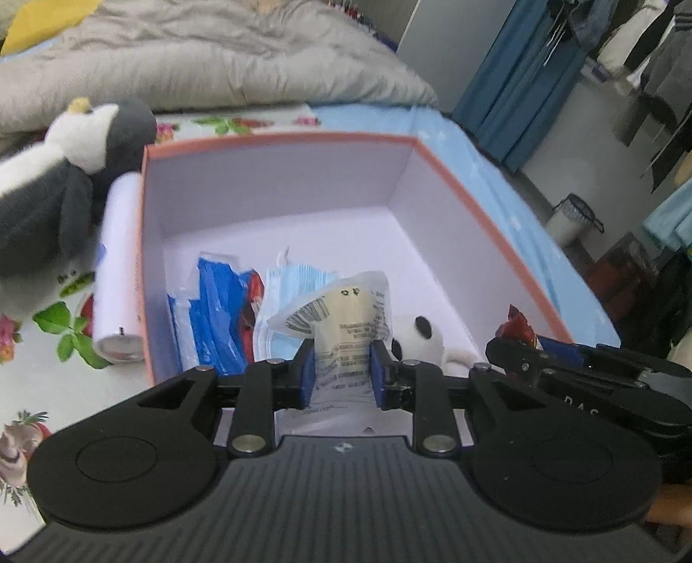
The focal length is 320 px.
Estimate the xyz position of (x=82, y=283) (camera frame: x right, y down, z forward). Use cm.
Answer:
(-27.3, 1.3, 25.5)

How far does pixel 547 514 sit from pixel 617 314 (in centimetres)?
157.5

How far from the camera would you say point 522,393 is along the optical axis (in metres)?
0.079

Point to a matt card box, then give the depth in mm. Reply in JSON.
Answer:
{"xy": [489, 225], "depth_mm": 294}

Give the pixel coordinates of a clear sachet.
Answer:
(346,329)

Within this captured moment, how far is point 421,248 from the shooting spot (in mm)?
398

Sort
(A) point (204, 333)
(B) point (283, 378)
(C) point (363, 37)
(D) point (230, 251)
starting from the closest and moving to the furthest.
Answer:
(B) point (283, 378)
(A) point (204, 333)
(D) point (230, 251)
(C) point (363, 37)

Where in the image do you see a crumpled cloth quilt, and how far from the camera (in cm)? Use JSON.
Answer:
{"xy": [208, 56], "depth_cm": 42.1}

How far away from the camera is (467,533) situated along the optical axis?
0.035 meters

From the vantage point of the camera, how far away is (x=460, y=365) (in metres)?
0.320

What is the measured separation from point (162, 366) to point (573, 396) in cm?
22.0

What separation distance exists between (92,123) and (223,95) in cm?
26.2

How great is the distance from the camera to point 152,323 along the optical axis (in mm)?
169

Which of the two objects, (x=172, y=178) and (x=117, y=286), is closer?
(x=117, y=286)

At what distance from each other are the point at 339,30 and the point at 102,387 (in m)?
0.987

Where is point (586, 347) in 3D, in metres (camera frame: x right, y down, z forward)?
(0.165, 0.052, 0.171)

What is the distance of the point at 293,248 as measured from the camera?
0.359 m

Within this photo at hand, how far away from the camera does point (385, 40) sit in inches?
55.14

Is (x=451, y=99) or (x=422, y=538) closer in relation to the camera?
(x=422, y=538)

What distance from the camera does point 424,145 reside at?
0.350 metres

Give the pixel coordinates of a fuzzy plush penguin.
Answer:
(52, 182)
